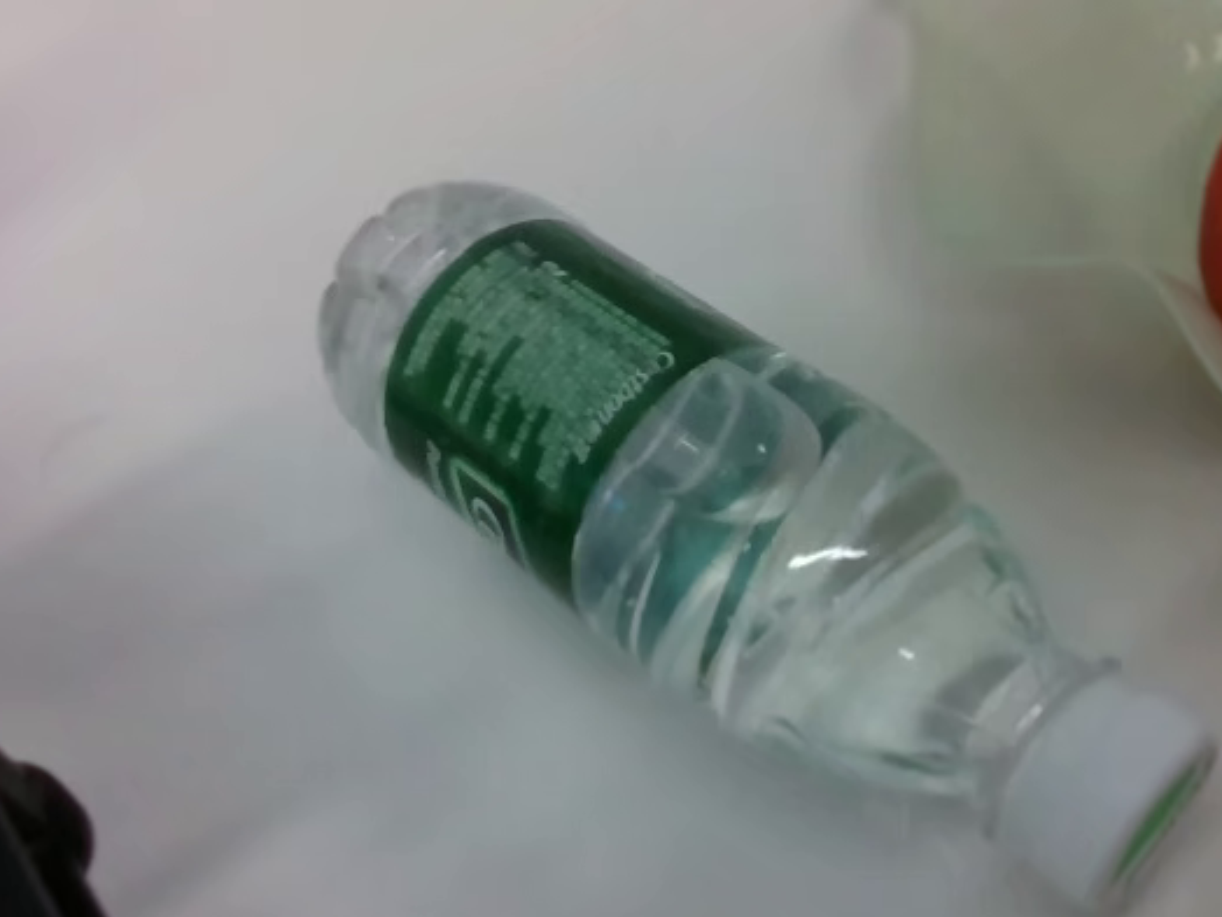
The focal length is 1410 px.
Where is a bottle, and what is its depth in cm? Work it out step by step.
Location: (728, 512)
Edge pixels: (660, 680), (856, 395)
Apparent size = √((856 - 660)² + (680 - 395)²) = 346 px
Real size ≈ 5.6 cm
Depth = focal length · real size / apparent size = 1410 · 5.6 / 346 = 22.8 cm
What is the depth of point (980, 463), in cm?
27.8
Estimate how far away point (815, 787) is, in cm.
24.9
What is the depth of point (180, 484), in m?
0.320
